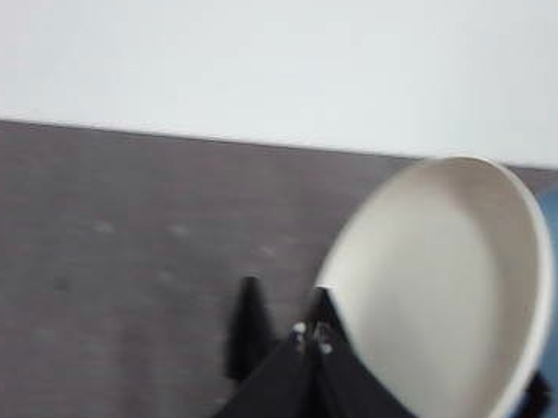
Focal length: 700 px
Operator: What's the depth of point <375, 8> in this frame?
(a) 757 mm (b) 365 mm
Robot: (a)
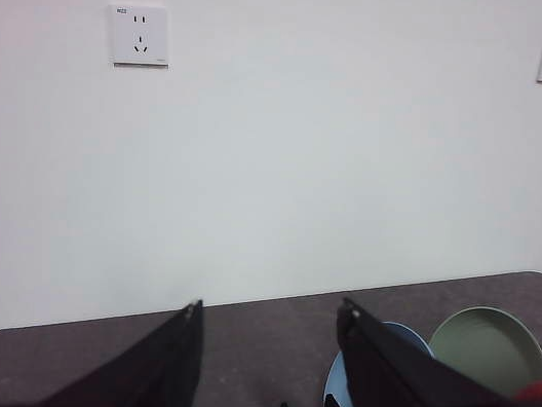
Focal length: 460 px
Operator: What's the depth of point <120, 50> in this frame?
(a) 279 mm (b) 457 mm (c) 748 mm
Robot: (c)
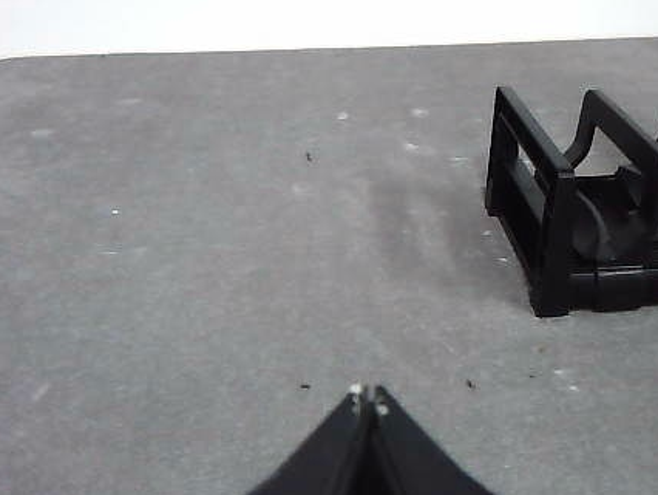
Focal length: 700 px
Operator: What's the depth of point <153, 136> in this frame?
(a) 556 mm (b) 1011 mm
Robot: (a)
